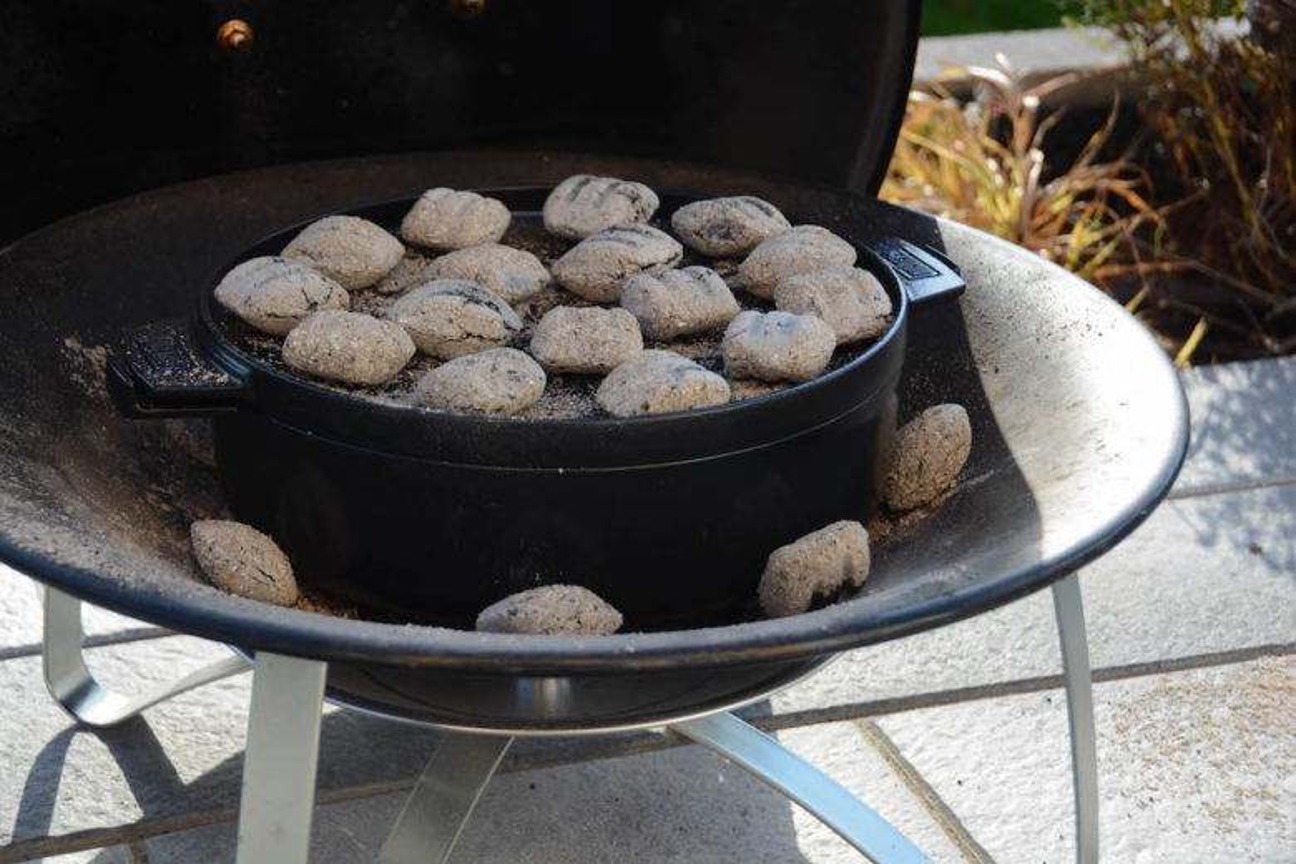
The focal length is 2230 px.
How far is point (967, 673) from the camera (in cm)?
126.4
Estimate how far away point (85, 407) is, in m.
1.018
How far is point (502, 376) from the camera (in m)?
0.908
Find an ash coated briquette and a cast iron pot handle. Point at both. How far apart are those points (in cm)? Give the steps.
Ash coated briquette: at (552, 613), depth ≈ 88.2 cm
Cast iron pot handle: at (171, 376), depth ≈ 92.3 cm
Gap across the image ≈ 18.5 cm
Depth gap = 92.3 − 88.2 = 4.1 cm
Total distance = √(gap across the image² + depth gap²) = √(18.5² + 4.1²) = 18.9 cm
